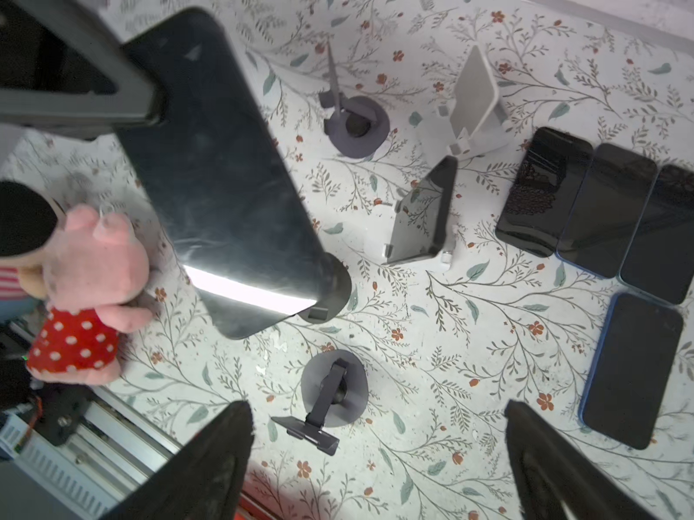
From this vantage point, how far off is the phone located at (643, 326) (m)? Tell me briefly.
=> The camera sees the phone located at (643, 326) at a depth of 0.321 m.
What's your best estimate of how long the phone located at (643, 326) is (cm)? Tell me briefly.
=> The true length of the phone located at (643, 326), not its pixel size, is 14.5 cm.
